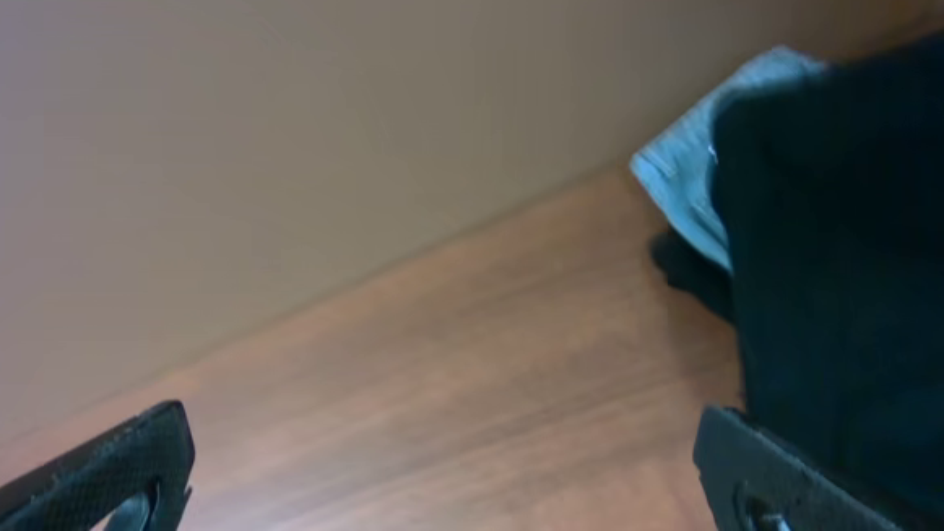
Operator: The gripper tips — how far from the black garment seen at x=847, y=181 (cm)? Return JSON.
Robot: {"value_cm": 38.3}
